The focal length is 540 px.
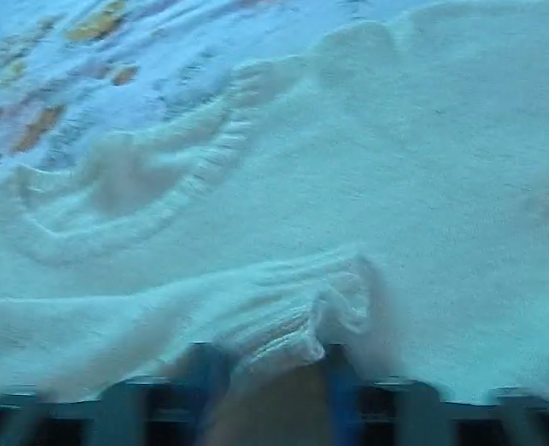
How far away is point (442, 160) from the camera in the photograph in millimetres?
199

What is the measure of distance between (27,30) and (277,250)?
1.701ft

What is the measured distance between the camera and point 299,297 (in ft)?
0.509

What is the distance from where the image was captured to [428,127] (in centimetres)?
21.1

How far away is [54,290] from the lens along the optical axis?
0.780ft

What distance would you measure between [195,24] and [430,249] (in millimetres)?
269

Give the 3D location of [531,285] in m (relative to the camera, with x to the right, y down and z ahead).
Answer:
(0.078, 0.019, 0.153)

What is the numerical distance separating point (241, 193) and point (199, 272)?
1.61 inches

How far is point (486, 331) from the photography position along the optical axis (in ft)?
0.493

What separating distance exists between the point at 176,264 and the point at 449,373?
11.6cm

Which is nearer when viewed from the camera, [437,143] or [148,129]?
[437,143]

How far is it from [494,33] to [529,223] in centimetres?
11.6

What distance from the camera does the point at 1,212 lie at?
0.301m

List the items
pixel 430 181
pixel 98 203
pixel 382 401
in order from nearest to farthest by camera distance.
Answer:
pixel 382 401 → pixel 430 181 → pixel 98 203

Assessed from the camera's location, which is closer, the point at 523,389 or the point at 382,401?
the point at 382,401

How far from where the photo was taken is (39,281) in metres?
0.246

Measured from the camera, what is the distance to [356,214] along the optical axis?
19.7 centimetres

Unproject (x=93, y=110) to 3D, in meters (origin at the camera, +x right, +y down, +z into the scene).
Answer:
(-0.120, -0.075, 0.344)

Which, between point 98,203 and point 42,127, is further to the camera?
point 42,127

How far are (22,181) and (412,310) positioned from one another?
0.253 m

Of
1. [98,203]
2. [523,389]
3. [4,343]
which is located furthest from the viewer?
[98,203]

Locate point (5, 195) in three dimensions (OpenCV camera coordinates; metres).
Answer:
(-0.166, -0.017, 0.309)

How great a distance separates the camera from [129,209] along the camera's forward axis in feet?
0.839
